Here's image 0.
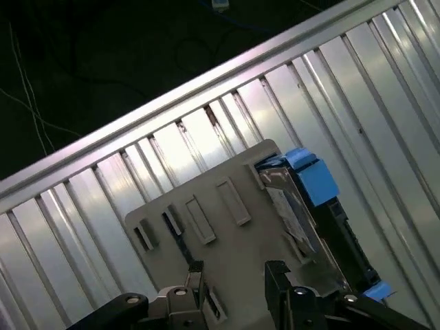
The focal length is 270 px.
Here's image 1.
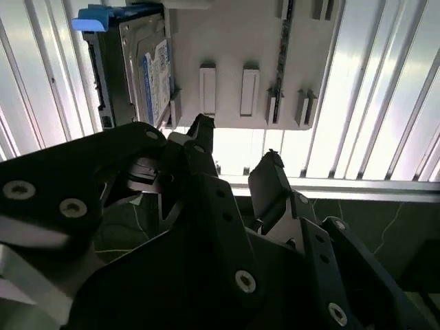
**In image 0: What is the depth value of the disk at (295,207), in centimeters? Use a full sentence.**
The camera is separated from the disk at (295,207) by 21.4 cm.

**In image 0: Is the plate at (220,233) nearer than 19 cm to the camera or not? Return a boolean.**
false

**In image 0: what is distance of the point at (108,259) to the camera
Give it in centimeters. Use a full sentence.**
The point at (108,259) sits 33.7 cm from the camera.

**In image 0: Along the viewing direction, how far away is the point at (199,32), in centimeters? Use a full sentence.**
The point at (199,32) is at a depth of 116.0 cm.

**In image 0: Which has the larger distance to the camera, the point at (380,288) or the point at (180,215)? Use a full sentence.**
Ranking the point at (380,288) and the point at (180,215) by depth, the farther comes out as the point at (180,215).

